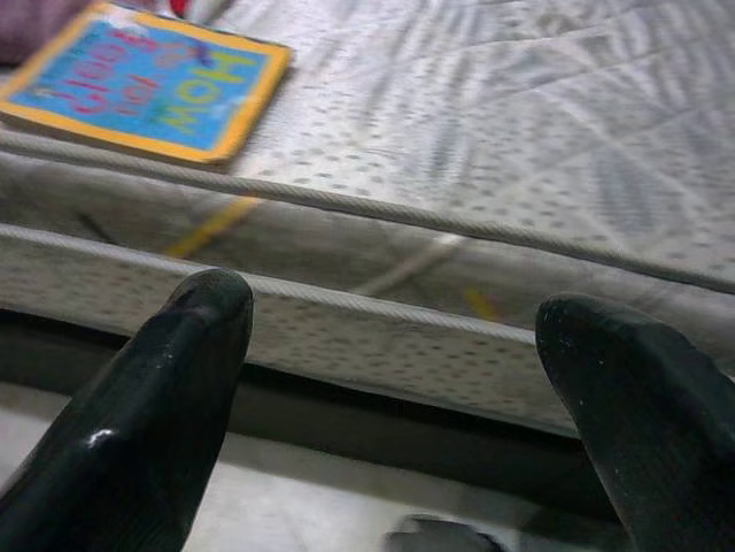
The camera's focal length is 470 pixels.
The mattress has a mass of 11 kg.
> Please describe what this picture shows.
Two dark gripper fingers extend towards the edge of a pale, patterned mattress, on which a blue item with an orange-yellow border and colourful lettering is lying.
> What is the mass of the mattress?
The mattress has a mass of 11 kg.
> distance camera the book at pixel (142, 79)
37.8 cm
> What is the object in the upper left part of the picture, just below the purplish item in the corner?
It is a book with a blue cover and an orange-yellow border.
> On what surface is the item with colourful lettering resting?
A pale, patterned mattress.
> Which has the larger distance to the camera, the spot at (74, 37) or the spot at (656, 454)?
the spot at (74, 37)
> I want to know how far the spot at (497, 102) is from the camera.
43.3 cm
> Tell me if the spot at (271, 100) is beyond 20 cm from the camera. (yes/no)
yes
